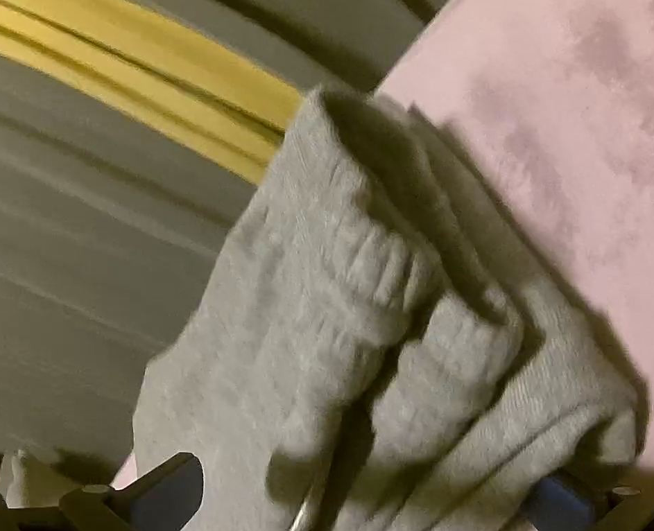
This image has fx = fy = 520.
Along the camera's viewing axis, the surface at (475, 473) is 11.1 centimeters out.
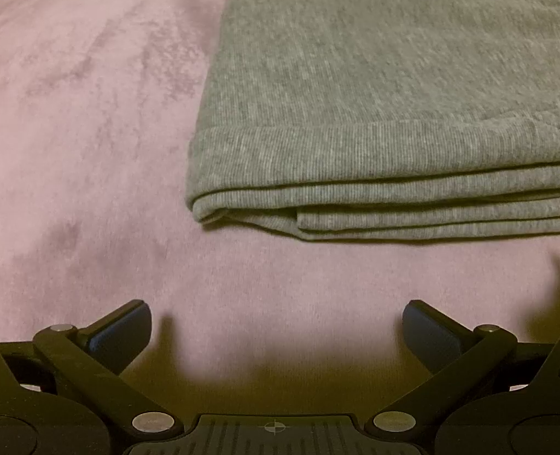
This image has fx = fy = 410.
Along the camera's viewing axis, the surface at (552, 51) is 20.0 centimeters out.
